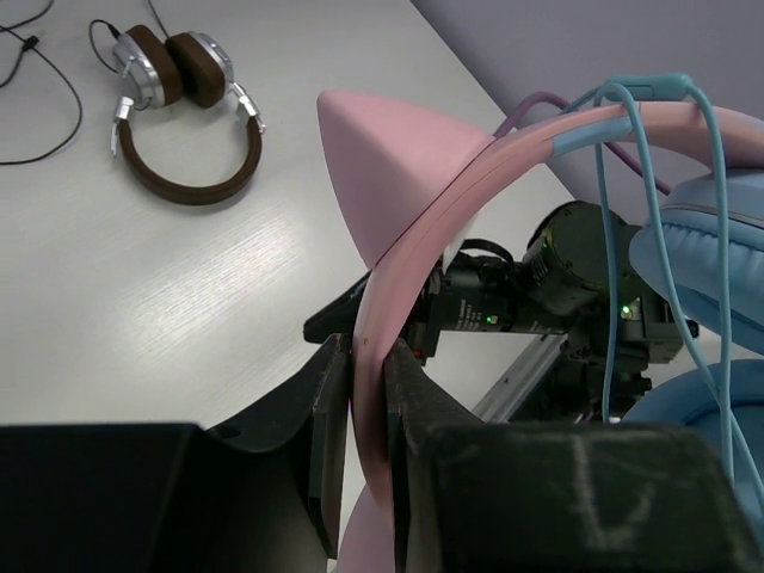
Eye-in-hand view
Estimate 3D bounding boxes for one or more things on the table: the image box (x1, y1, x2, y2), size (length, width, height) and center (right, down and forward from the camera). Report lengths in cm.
brown silver headphones: [111, 25, 265, 205]; [17.5, 15.2, 7.0]; [-20.9, -17.9, 51.5] cm

